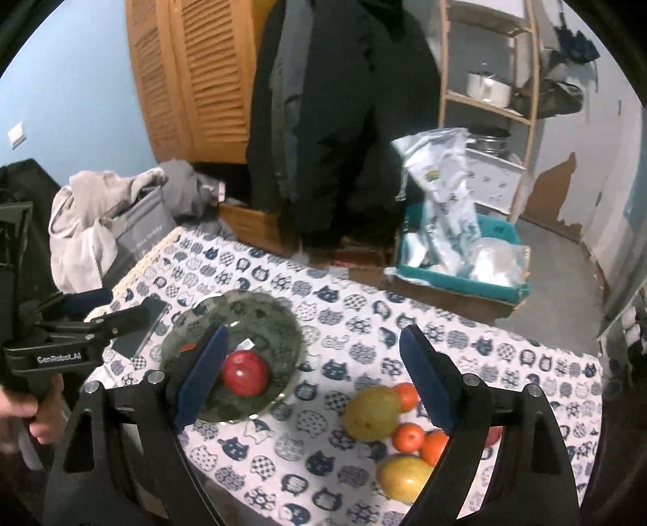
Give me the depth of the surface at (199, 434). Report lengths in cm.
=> Maybe 27.2 centimeters.
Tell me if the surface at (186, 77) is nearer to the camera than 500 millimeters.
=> no
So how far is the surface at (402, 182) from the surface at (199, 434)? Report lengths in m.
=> That's roughly 0.605 meters.
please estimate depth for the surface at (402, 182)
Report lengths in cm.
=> Its depth is about 50.4 centimeters.
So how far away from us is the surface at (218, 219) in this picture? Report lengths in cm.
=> About 104.0 centimeters.
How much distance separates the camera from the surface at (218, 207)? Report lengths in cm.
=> The surface at (218, 207) sits about 104.1 centimeters away.
